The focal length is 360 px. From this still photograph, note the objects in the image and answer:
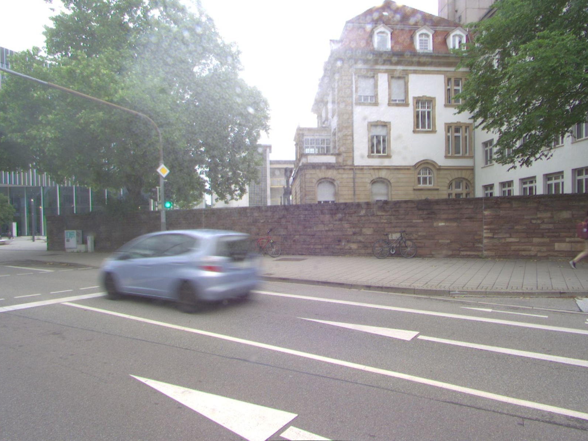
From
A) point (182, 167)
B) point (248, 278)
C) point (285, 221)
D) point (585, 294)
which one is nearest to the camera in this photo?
point (248, 278)

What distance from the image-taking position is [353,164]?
30684mm

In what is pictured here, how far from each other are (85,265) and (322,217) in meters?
10.9

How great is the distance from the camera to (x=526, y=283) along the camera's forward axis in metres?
8.72

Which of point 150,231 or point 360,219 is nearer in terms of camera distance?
point 360,219

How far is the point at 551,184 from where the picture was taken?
23.1 metres

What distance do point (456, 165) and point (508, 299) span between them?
26.2m

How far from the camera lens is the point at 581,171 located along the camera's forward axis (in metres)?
20.9

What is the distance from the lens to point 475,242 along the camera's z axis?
1339cm

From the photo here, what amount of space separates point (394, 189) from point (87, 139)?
2280cm

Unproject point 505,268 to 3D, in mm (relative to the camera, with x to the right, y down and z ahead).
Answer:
(6651, 1444, 11086)

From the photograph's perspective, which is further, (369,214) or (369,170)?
(369,170)

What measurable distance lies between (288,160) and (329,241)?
149 ft

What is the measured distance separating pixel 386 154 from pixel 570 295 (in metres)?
29.9

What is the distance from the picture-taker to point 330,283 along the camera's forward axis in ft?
31.6

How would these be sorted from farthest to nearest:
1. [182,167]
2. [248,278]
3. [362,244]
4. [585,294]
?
[182,167]
[362,244]
[585,294]
[248,278]

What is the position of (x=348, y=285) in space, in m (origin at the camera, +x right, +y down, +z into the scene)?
(1.43, 1.64, 9.35)

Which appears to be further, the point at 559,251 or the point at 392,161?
the point at 392,161

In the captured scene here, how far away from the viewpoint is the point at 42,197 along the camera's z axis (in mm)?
60957

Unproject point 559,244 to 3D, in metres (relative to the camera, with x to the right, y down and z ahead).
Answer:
(9.34, 0.80, 12.31)

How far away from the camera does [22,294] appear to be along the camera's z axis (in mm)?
8633

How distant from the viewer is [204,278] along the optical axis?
20.7ft

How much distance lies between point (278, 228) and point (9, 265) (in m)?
12.2
